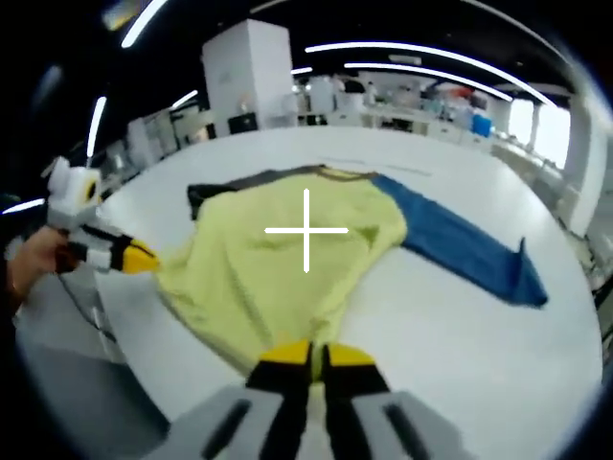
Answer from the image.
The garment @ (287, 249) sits 23.5 centimetres from the camera.
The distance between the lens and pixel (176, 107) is 356.2 centimetres.
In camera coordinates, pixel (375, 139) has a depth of 64.8 centimetres.
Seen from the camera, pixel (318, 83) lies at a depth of 182.8 centimetres.
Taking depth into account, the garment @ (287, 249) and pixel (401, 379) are 18.0 centimetres apart.
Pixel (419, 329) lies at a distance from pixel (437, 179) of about 35.5 centimetres.
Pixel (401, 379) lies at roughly 11.7 centimetres from the camera.
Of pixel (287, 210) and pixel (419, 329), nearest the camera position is pixel (419, 329).
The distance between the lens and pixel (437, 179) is 36.1 centimetres.
